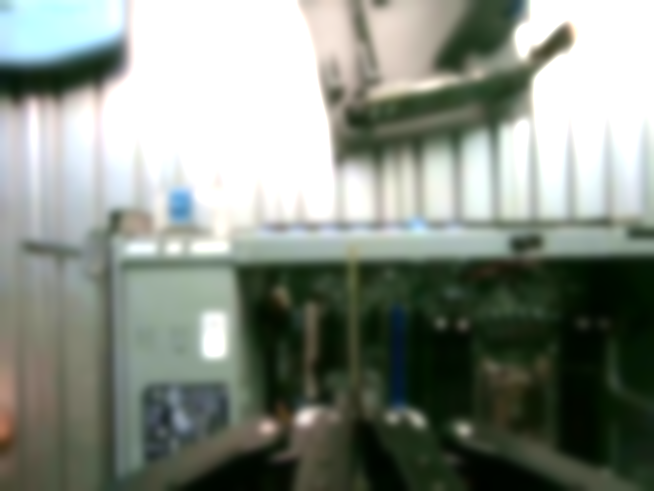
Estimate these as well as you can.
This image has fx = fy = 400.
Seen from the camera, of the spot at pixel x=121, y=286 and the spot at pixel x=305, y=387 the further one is the spot at pixel x=305, y=387.
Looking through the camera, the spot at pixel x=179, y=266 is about 0.234 m away.
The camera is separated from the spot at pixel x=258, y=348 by 0.327 m.
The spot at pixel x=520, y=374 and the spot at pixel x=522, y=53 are 0.323 m apart.
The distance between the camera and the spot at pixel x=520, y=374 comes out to 0.384 m.
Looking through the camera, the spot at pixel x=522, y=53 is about 0.408 m away.
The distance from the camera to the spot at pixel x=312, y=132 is 0.400 m.
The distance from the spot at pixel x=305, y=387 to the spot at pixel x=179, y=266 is 0.199 m.
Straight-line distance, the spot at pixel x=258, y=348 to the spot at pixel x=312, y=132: 0.215 m.
